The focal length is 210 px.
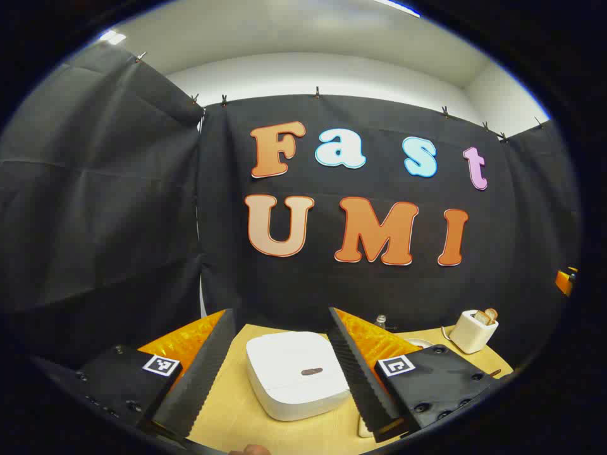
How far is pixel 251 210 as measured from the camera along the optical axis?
0.859m

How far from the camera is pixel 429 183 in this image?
2.581 feet

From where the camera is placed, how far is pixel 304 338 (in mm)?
458

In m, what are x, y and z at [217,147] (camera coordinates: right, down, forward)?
(-0.436, -0.480, 0.909)

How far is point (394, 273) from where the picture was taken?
794 mm

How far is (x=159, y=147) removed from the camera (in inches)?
24.49

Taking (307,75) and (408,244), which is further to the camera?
(307,75)

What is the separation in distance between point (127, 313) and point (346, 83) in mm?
1690

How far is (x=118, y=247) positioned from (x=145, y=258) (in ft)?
0.477

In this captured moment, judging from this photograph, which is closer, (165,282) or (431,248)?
(165,282)

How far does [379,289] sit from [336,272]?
0.718 ft

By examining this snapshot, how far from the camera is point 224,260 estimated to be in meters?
0.914

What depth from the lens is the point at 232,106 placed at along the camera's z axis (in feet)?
2.966

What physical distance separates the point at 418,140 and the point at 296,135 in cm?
61.3

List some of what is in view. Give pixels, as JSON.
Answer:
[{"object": "rice cooker", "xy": [296, 375]}, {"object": "table", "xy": [234, 405]}]

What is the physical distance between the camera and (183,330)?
0.094 meters

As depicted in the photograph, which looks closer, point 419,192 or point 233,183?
point 419,192

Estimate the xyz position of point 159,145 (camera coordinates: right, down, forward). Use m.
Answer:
(-0.590, -0.397, 0.616)
